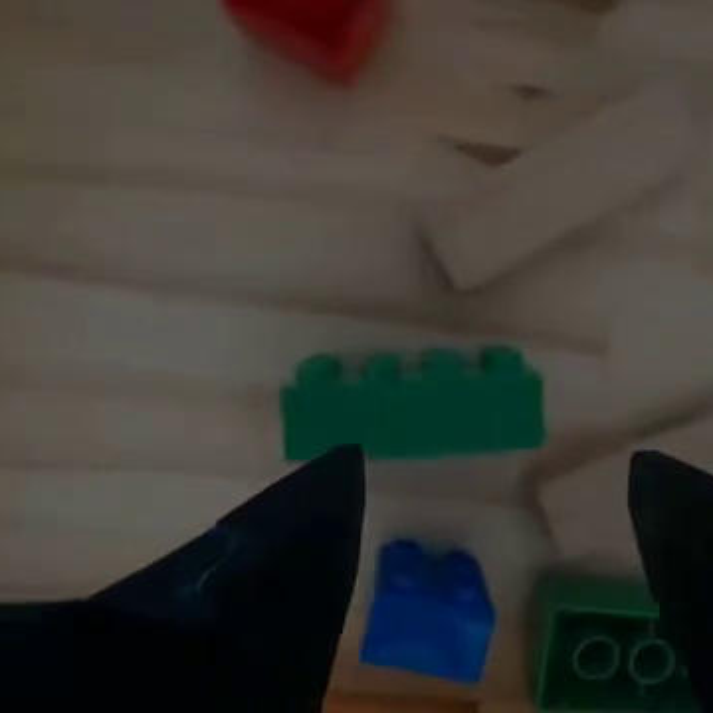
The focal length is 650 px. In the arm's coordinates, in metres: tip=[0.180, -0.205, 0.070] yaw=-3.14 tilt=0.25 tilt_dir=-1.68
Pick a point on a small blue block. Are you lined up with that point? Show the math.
Small blue block: at (422, 607)
Where the gripper would land: (480, 411)
Offset right in the image ≈ -0.014 m
Offset up in the image ≈ -0.051 m
Image right, in the arm's axes = (cos(yaw), sin(yaw)) = (cos(-3.14), sin(-3.14)) = (-1.000, -0.002)
Image up, in the arm's axes = (-sin(yaw), cos(yaw)) = (0.002, -1.000)
Move = offset right * image right + offset up * image up = -0.014 * (-1.000, -0.002) + (-0.051) * (0.002, -1.000) = (0.014, 0.051) m
Target = tip + move = (0.180, -0.205) + (0.014, 0.051) = (0.194, -0.154) m
Distance to move = sqrt(0.014^2 + 0.051^2) = 0.053 m
Lined up (within 0.02 m)? 0.053 >= 0.02, so no
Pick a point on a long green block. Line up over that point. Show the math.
Long green block: at (412, 405)
Where the gripper would land: (480, 411)
Offset right in the image ≈ -0.017 m
Offset up in the image ≈ 0.002 m
Image right, in the arm's axes = (cos(yaw), sin(yaw)) = (cos(-3.14), sin(-3.14)) = (-1.000, -0.002)
Image up, in the arm's axes = (-sin(yaw), cos(yaw)) = (0.002, -1.000)
Move = offset right * image right + offset up * image up = -0.017 * (-1.000, -0.002) + 0.002 * (0.002, -1.000) = (0.017, -0.002) m
Target = tip + move = (0.180, -0.205) + (0.017, -0.002) = (0.197, -0.207) m
Distance to move = sqrt(0.017^2 + (-0.002)^2) = 0.017 m
Lined up already (within 0.02 m)? 0.017 < 0.02, so yes
